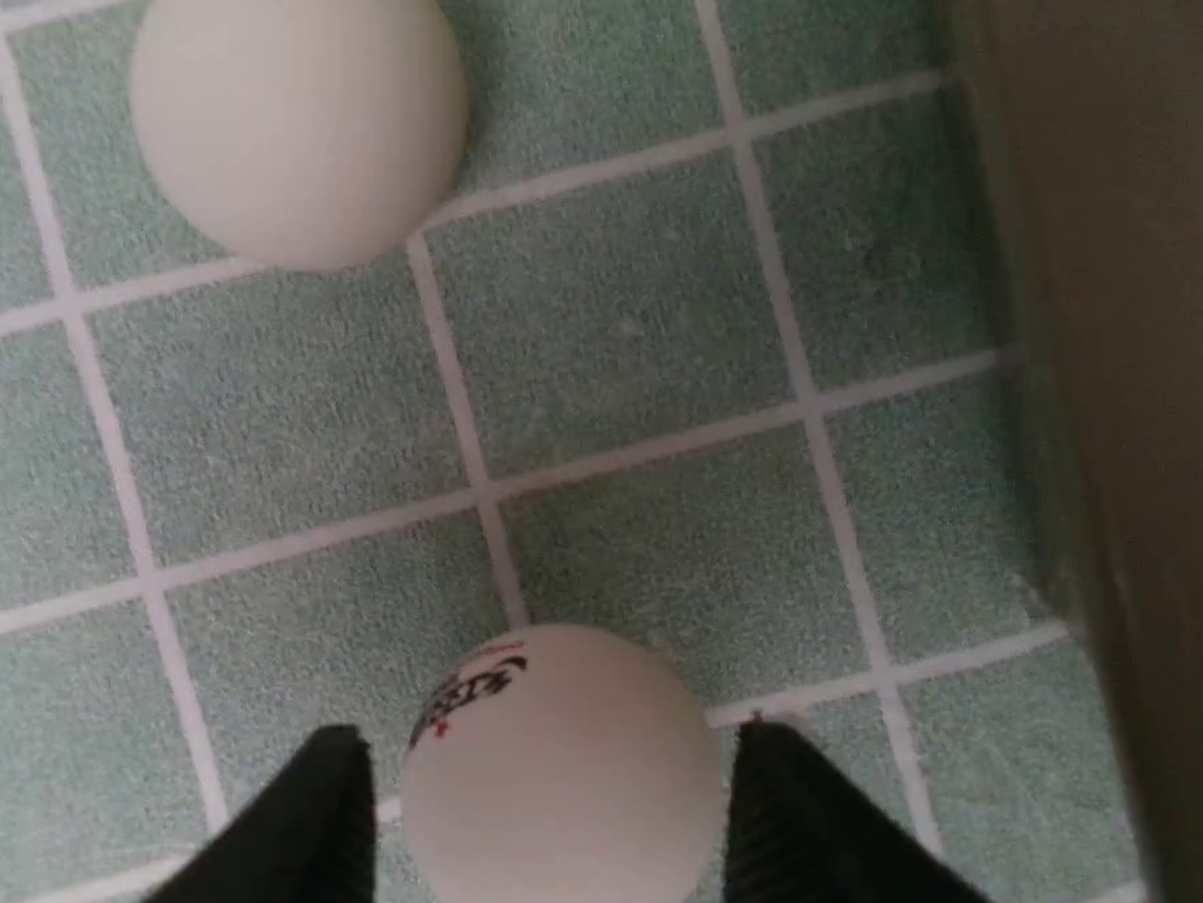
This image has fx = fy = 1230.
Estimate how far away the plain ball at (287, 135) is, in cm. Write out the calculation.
Physical size ≈ 4.0 cm
Opposite edges: (137, 135), (466, 135)
Size in pixels = 466 - 137 = 329 px
Distance = focal length × physical size / size in pixels = 1230 × 4.0 / 329 = 15.0 cm
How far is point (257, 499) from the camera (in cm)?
17.4
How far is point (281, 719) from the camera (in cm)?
17.4
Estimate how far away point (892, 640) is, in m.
0.179
